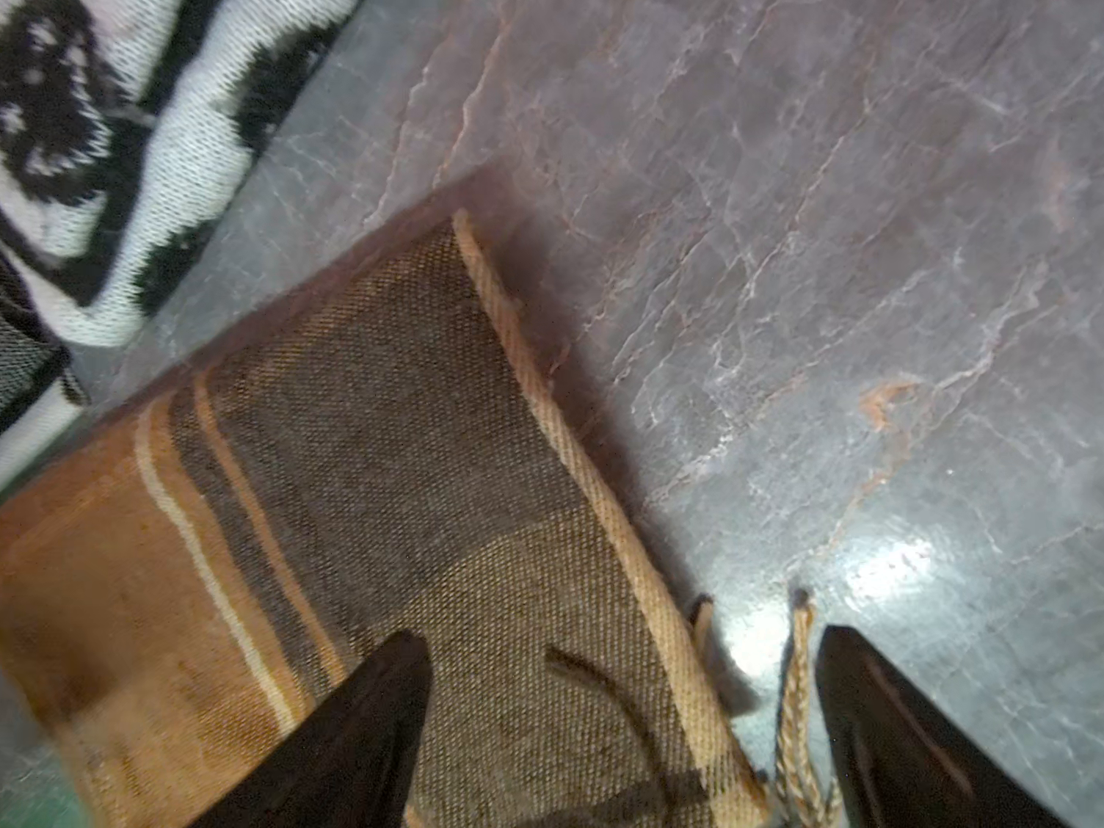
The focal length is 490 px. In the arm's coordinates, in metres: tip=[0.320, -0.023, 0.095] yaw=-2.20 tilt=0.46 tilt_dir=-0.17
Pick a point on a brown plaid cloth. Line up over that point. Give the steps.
Brown plaid cloth: pixel (362, 487)
Going straight down, the gripper lands at: (671, 515)
Gap right in the picture ≈ -0.103 m
Gap up in the picture ≈ 0.012 m
Picture right, in the arm's axes = (cos(yaw), sin(yaw)) = (cos(-2.20), sin(-2.20)) = (-0.589, -0.808)
Picture up, in the arm's axes = (-sin(yaw), cos(yaw)) = (0.808, -0.589)
Move = gap right × picture right + gap up × picture up = -0.103 × (-0.589, -0.808) + 0.012 × (0.808, -0.589) = (0.070, 0.076) m
Target = tip + move = (0.320, -0.023) + (0.070, 0.076) = (0.390, 0.053) m
Distance to move = √(0.070² + 0.076²) = 0.103 m
Lined up already (within 0.02 m)? 0.103 ≥ 0.02, so no
